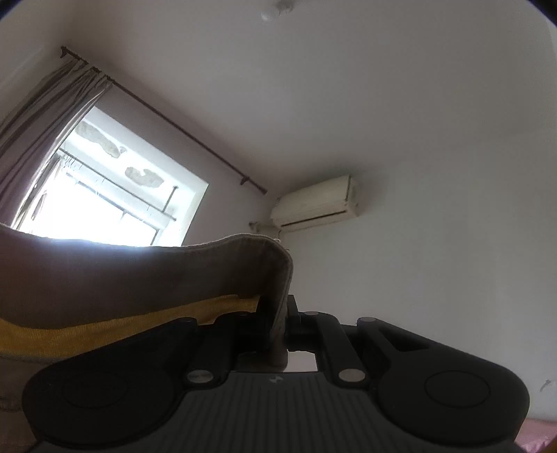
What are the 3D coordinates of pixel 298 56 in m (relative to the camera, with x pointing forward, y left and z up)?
(1.205, -0.125, 1.002)

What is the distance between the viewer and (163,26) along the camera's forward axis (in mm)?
1094

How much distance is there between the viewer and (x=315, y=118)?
1581 millimetres

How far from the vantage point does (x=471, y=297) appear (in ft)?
3.168

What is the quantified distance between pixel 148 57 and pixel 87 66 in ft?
2.015

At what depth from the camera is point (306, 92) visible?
141.8 centimetres

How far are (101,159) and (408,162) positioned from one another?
10.317 ft

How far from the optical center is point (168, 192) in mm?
2978

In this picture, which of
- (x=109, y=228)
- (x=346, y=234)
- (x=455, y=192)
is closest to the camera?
(x=455, y=192)

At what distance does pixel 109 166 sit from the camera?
252.8 centimetres

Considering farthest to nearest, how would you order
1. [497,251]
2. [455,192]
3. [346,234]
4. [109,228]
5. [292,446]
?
[109,228] > [346,234] > [455,192] > [497,251] > [292,446]

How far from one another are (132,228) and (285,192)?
2.012 meters

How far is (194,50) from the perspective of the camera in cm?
125.7

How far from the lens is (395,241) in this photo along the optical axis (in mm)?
1463

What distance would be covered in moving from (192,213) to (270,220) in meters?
0.731

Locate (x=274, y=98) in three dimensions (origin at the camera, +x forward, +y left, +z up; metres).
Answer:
(1.508, 0.012, 0.875)

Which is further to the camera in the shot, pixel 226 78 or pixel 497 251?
pixel 226 78

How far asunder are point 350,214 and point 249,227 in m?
0.891

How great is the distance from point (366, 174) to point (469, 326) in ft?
4.513

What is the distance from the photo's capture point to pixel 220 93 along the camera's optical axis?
1546mm

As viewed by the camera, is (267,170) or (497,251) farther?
(267,170)

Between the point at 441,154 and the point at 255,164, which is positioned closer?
the point at 441,154

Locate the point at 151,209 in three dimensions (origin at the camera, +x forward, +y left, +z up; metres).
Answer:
(2.939, 1.544, 0.303)
